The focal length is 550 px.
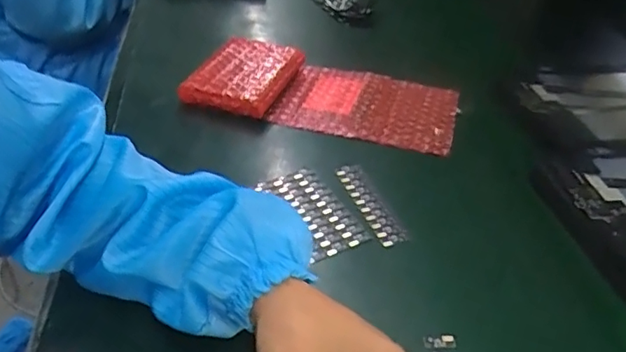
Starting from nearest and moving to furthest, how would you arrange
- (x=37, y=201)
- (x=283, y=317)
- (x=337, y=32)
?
1. (x=283, y=317)
2. (x=37, y=201)
3. (x=337, y=32)

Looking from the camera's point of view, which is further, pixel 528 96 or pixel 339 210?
pixel 528 96

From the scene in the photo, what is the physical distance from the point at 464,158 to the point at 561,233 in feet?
0.407

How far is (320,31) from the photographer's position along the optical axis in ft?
3.247

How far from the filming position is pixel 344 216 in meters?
0.450

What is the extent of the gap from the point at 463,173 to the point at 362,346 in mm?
276

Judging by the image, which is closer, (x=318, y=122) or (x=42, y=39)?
(x=318, y=122)

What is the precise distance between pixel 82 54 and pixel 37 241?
488mm

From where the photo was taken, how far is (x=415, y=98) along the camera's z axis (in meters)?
0.593

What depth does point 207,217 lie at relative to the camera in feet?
1.071

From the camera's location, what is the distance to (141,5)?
0.780 m

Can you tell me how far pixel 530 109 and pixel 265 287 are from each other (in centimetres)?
43.0

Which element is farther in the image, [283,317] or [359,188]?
[359,188]

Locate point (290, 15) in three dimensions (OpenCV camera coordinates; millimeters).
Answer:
(-42, -299, 1021)

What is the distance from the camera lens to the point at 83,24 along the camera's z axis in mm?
760

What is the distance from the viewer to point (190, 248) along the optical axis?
12.98 inches

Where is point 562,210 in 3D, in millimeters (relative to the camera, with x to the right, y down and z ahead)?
(208, 28, 458)

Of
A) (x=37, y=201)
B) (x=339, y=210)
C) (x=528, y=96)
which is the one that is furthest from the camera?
(x=528, y=96)

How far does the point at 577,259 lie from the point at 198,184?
0.969ft

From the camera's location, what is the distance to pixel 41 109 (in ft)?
1.139

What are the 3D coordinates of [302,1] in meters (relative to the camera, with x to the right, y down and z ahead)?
(-0.018, -0.309, 0.977)

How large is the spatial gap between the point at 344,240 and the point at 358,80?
23.8 cm

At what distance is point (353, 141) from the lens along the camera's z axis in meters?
0.541
